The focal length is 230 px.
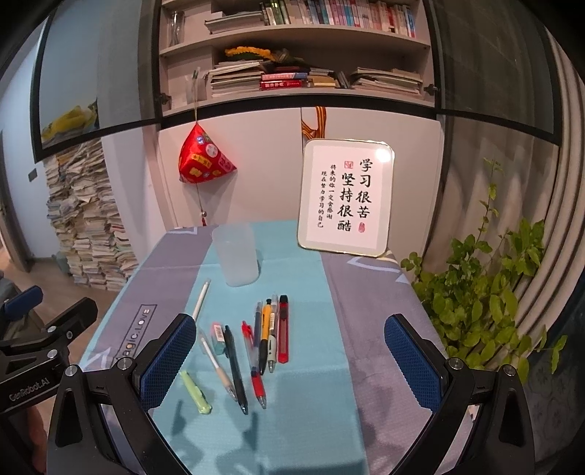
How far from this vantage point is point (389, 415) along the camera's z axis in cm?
18.5

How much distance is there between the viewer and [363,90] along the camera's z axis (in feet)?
1.925

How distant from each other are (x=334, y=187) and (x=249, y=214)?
447mm

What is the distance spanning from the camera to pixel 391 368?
0.240 meters

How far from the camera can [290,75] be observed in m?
0.567

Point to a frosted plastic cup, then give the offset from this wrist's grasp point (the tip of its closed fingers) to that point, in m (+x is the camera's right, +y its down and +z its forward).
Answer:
(237, 254), offset (-0.089, -0.028, 0.232)

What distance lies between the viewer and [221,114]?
2.086 feet

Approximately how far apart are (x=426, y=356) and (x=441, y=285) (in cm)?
54.2

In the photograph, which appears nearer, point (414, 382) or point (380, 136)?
point (414, 382)

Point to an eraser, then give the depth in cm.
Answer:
[219, 337], 28.1 cm

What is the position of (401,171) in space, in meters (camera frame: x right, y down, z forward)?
(0.401, -0.284, 0.715)

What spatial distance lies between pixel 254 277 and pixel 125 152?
0.707 m

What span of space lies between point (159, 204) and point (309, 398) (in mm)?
808

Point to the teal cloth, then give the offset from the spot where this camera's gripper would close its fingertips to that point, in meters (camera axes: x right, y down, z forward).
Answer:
(307, 314), offset (0.024, 0.063, 0.207)

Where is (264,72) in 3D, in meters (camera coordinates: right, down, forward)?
(-0.092, -0.606, 0.594)

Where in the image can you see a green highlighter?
(195, 392)

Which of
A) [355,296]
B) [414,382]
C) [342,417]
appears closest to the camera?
[414,382]

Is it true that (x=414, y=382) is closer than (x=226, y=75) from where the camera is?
Yes

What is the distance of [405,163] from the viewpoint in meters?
0.697

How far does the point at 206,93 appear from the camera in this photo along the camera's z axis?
2.087 ft

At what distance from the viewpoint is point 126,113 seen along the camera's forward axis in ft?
1.532
